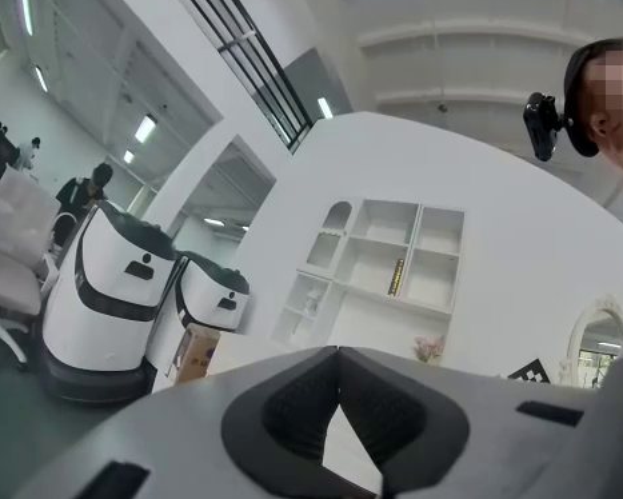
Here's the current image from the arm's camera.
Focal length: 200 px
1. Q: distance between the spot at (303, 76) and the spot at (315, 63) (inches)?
18.0 inches
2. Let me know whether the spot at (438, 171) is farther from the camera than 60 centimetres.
yep
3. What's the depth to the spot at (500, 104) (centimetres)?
274.7 centimetres
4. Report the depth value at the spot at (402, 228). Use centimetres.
140.7 centimetres
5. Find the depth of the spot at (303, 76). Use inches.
138.5 inches
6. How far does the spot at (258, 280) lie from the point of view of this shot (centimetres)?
190.4 centimetres
